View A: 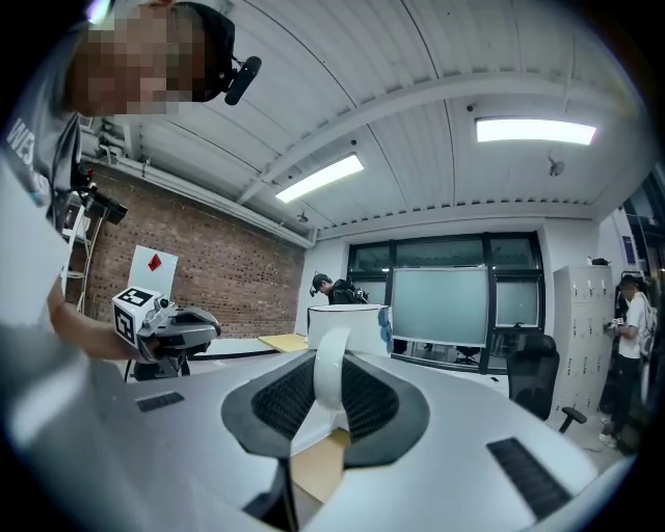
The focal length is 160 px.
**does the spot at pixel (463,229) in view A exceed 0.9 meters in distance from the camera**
Yes.

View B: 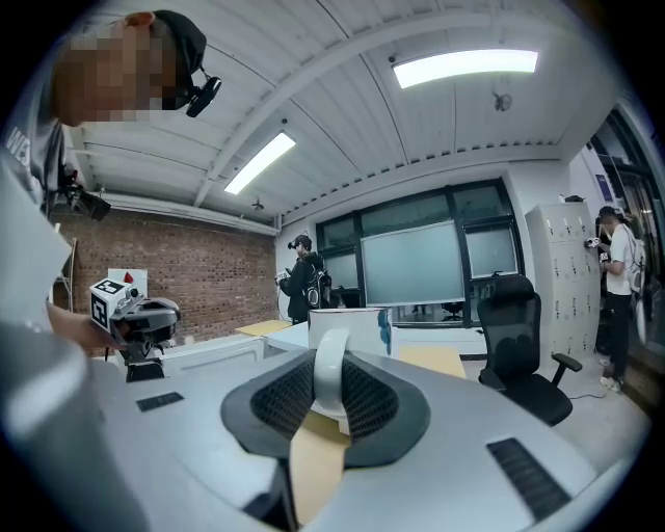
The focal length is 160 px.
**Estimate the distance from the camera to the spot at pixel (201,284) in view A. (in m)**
2.16

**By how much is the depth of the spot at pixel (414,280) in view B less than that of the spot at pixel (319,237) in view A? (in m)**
1.22

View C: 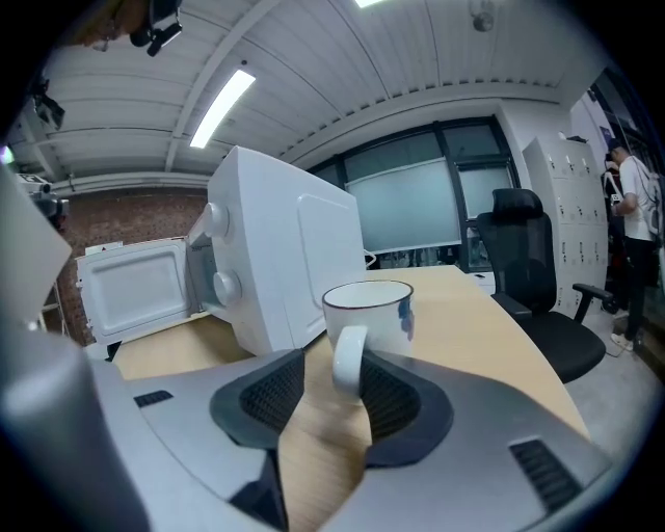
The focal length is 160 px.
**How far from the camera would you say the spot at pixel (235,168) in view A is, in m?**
1.88

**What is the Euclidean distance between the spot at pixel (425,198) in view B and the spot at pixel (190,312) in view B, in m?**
4.55

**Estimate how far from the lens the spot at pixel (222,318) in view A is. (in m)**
2.43

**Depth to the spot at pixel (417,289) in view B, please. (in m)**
2.43

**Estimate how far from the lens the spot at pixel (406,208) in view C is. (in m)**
2.18

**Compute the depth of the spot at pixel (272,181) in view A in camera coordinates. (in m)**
2.16

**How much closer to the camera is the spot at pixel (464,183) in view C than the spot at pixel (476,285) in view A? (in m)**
0.39

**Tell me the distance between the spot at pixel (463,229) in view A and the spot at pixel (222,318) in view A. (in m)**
4.43

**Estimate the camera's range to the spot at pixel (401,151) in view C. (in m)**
2.02

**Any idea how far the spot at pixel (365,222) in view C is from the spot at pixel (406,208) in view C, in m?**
0.71

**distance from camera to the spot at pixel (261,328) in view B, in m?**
1.85

